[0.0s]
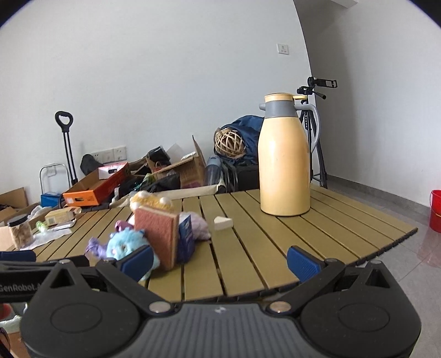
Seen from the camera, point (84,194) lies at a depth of 74.0 cm.
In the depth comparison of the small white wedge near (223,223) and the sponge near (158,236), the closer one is the sponge.
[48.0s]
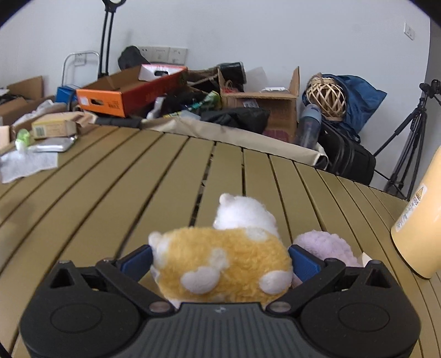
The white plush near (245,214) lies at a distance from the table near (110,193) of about 18.1 cm.
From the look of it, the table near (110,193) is 23.8 cm from the camera.
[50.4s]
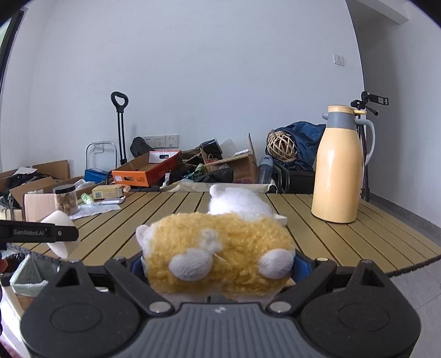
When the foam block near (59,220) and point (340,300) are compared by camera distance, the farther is the foam block near (59,220).
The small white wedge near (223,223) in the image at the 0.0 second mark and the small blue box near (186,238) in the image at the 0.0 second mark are 13.9 cm apart.
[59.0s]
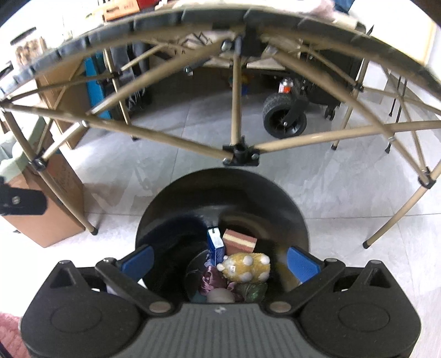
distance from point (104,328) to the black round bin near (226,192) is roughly 31.2 cm
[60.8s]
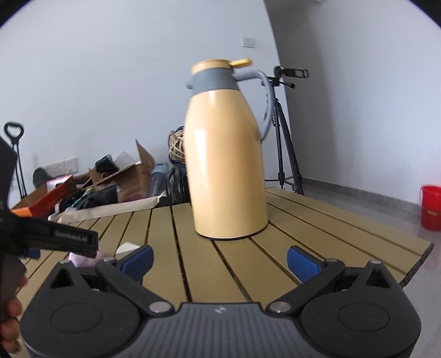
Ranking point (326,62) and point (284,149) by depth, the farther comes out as point (326,62).
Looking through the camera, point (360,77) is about 149.8 cm away.
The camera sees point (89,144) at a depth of 98.1 cm.
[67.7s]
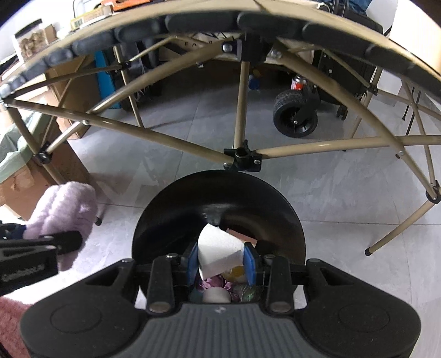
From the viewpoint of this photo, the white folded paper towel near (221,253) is 13.5 cm away.
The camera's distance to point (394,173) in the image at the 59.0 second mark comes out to 67.4 cm.
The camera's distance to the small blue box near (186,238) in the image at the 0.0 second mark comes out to 35.1 cm.
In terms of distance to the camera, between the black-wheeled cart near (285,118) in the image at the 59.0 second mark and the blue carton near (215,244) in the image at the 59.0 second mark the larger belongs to the black-wheeled cart.
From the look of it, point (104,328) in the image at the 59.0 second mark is 4.1 cm from the camera.
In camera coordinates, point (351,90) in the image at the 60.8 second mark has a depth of 166.2 cm.
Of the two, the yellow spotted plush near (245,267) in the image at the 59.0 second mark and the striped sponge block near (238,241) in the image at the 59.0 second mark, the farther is the striped sponge block.
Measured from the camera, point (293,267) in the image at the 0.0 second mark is 12.2 cm away.
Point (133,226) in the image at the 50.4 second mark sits 47.8 cm from the camera.
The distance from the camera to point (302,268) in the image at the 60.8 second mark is 10.8 cm.
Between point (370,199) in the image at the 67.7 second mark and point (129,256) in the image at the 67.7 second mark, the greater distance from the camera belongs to point (370,199) in the image at the 67.7 second mark.
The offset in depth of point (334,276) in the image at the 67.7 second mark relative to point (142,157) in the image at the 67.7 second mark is -61.4 cm.
